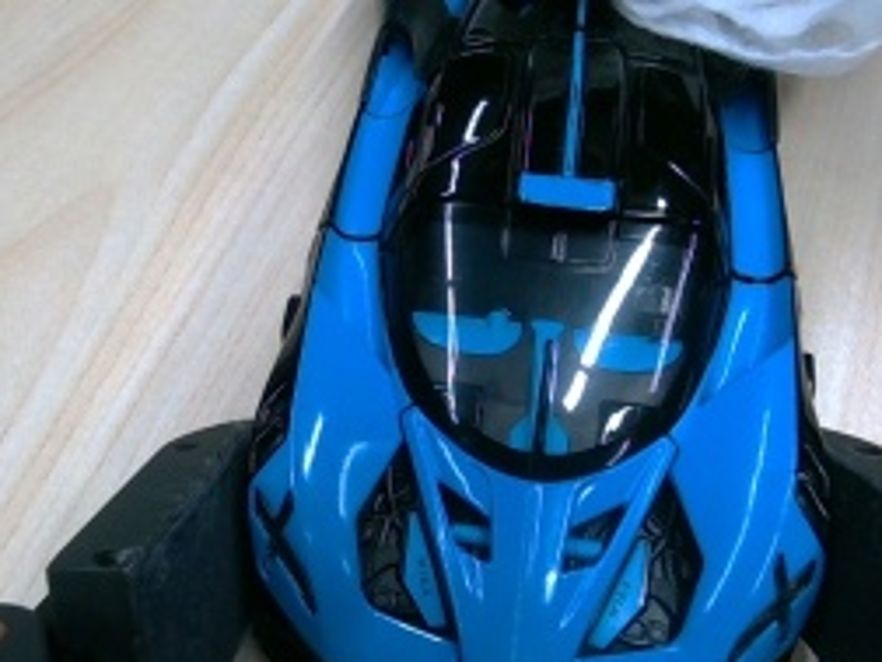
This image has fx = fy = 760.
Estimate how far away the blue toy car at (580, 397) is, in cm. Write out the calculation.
Actual size: about 5.9 cm
Edges: (264, 397), (806, 397)
Size in pixels = 806 - 264 = 542 px
Distance = focal length * actual size / size in pixels = 760 * 5.9 / 542 = 8.3 cm
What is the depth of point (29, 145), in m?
0.14
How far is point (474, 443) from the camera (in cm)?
7.9
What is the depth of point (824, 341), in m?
0.12
